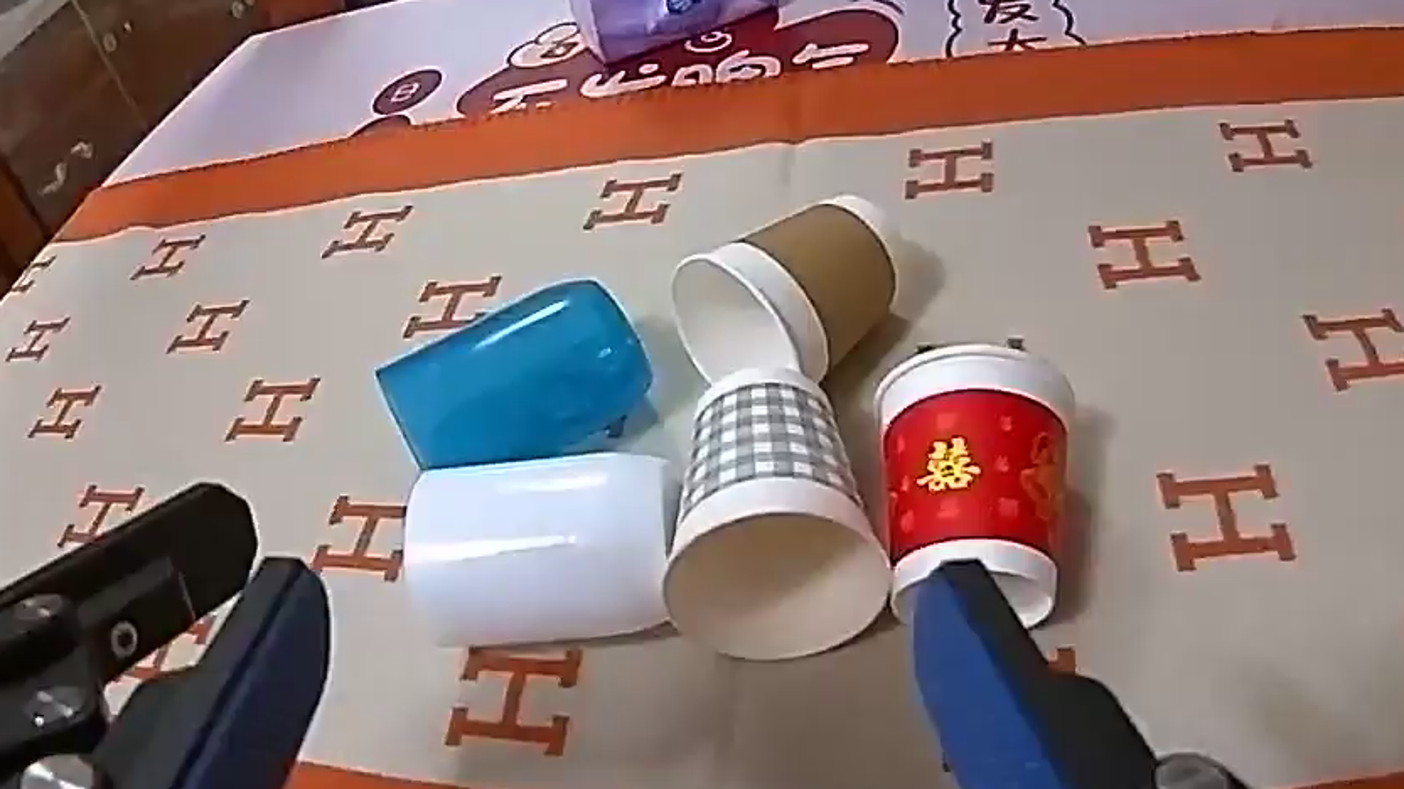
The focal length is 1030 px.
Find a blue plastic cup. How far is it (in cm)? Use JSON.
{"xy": [521, 390], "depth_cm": 40.3}
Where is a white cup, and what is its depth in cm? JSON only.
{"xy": [543, 542], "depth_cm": 33.5}
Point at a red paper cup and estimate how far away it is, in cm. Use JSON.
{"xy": [973, 483], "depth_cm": 29.5}
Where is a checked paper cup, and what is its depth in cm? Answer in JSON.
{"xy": [771, 516], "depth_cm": 29.4}
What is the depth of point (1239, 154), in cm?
45.0
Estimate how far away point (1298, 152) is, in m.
0.44
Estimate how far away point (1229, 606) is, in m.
0.29
